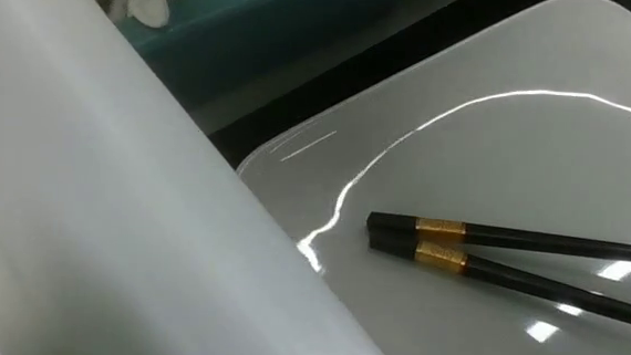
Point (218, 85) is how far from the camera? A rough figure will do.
About 17 inches
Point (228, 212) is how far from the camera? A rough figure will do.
About 9 inches
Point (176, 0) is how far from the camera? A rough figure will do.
About 14 inches
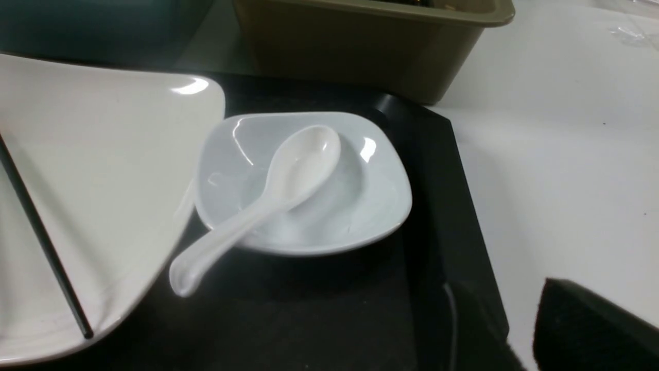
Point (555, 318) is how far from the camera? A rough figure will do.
About 4 inches
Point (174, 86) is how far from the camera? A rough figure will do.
About 14 inches
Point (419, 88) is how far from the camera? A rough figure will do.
About 16 inches
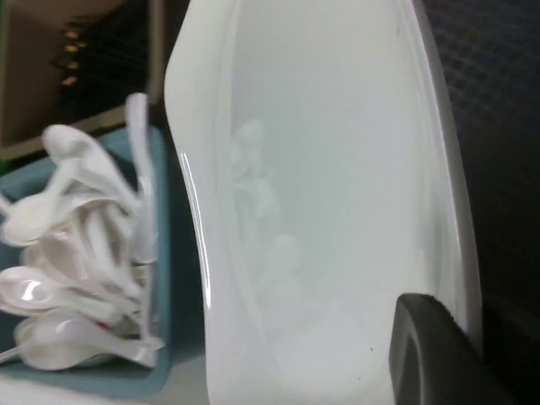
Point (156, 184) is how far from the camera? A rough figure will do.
About 16 inches
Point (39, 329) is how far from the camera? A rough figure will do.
About 17 inches
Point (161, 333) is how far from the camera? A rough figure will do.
About 15 inches
